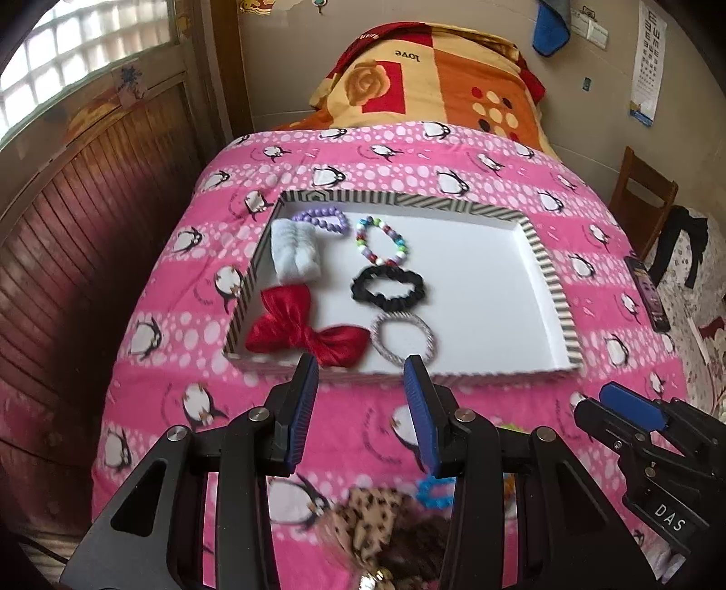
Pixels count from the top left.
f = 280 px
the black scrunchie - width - 6.8 cm
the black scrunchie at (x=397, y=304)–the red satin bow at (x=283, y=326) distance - 10.7 cm
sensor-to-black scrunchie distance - 26.3 cm
